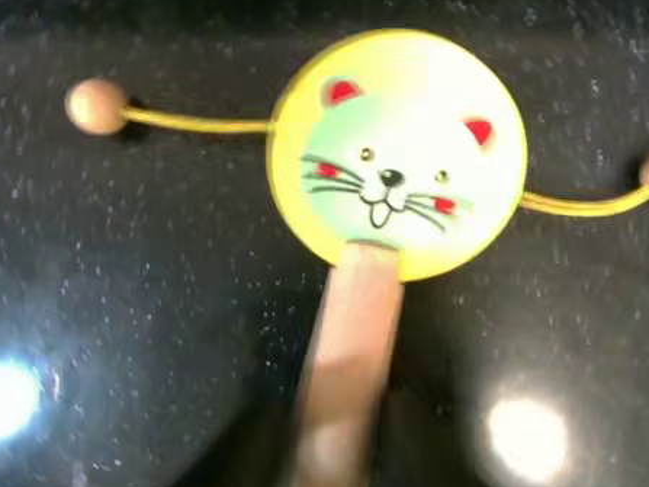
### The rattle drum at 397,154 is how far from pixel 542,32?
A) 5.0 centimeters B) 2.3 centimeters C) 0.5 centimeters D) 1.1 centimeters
A) 5.0 centimeters

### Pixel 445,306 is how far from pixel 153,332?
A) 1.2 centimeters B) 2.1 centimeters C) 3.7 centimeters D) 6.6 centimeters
D) 6.6 centimeters

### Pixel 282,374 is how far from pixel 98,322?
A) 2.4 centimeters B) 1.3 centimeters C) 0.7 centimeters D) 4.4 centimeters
D) 4.4 centimeters

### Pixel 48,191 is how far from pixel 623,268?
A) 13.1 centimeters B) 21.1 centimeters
A) 13.1 centimeters

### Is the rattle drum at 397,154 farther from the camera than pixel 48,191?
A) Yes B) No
B) No

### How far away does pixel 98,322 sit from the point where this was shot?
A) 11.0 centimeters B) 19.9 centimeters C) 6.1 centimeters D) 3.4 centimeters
A) 11.0 centimeters

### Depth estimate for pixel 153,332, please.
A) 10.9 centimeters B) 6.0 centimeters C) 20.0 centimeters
A) 10.9 centimeters

